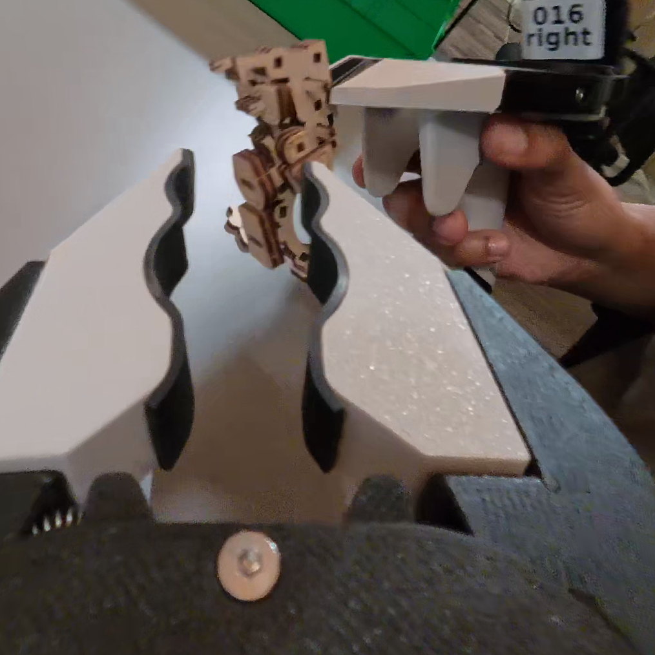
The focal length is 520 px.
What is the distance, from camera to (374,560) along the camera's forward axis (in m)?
0.058

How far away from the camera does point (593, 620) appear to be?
58 millimetres

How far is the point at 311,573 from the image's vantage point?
5.7 centimetres

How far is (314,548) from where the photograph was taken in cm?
5.8

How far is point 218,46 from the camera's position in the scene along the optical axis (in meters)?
0.336

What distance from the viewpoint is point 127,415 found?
0.226 feet

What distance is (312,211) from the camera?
12.3cm
